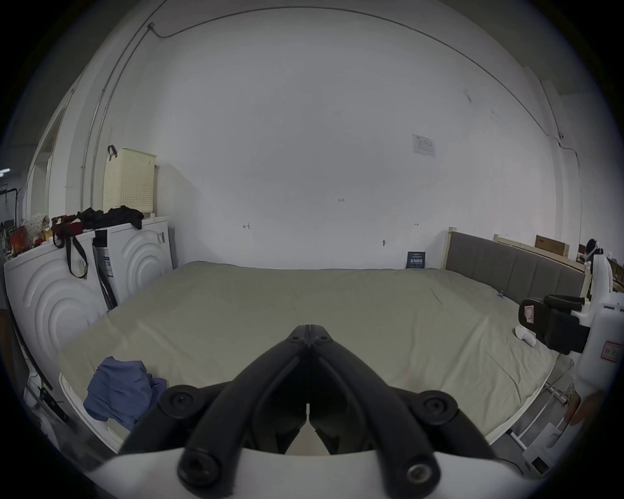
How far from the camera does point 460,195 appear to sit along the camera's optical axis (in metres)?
1.232

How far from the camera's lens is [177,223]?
45.94 inches

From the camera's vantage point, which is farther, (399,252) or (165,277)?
(399,252)

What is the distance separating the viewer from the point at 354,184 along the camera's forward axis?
1183mm

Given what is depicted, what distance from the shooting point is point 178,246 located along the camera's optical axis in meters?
1.204

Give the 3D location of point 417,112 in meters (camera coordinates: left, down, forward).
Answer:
(-0.861, -1.124, 1.067)

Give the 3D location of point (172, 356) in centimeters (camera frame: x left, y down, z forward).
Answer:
(39.3, 29.7, 36.0)

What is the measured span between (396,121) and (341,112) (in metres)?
0.443

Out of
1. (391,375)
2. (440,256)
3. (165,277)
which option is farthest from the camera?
(440,256)

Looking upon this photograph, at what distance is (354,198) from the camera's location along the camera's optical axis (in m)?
1.204

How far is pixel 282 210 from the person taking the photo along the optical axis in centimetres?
119.5

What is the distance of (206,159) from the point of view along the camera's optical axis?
108.3 centimetres

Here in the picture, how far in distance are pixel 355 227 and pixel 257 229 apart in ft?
2.200

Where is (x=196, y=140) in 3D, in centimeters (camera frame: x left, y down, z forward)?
(86.9, -82.2, 103.7)

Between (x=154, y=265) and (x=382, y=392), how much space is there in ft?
4.422

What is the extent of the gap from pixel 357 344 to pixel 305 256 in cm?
82.0

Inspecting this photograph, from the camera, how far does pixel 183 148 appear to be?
40.96 inches

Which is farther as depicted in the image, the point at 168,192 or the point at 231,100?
the point at 168,192

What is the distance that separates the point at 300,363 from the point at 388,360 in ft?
1.624

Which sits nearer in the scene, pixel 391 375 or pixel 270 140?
pixel 391 375

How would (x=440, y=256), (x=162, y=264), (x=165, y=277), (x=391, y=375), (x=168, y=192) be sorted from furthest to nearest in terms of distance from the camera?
(x=440, y=256)
(x=168, y=192)
(x=162, y=264)
(x=165, y=277)
(x=391, y=375)

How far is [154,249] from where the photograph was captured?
905mm

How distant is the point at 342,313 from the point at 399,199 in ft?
3.180
